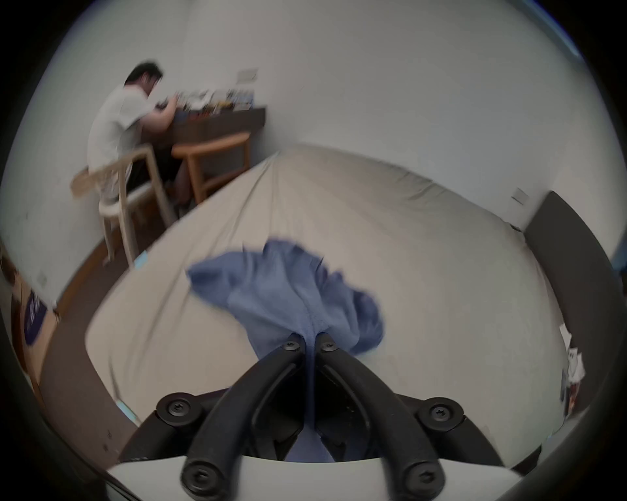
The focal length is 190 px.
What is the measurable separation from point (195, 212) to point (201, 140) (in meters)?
0.451

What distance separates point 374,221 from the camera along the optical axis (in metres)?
0.631

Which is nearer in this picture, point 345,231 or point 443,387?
point 443,387

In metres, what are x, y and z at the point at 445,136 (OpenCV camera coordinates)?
(0.800, -0.699, 0.804)

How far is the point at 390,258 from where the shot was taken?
0.511m

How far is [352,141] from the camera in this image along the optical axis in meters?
1.035

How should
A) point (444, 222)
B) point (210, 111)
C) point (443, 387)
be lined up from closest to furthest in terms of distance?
point (443, 387) < point (444, 222) < point (210, 111)

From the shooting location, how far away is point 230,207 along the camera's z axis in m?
0.600

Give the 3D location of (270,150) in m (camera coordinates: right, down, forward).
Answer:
(-0.319, -0.747, 1.228)

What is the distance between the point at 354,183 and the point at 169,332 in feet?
2.950

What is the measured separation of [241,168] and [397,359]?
1155 mm

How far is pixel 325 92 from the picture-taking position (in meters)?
0.858

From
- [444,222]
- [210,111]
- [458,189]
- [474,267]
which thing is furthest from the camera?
[458,189]

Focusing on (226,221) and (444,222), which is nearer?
(226,221)

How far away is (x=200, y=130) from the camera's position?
0.671 m

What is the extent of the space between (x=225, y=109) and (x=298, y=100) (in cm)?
47.9

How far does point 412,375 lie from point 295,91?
144.1cm

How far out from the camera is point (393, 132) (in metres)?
0.912

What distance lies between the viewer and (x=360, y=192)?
2.558 ft

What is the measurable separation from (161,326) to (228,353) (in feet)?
0.560

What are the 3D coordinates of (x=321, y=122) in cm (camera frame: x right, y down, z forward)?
(4.7, -82.5, 100.5)

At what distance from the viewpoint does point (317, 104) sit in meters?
0.927

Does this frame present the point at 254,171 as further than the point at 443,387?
Yes
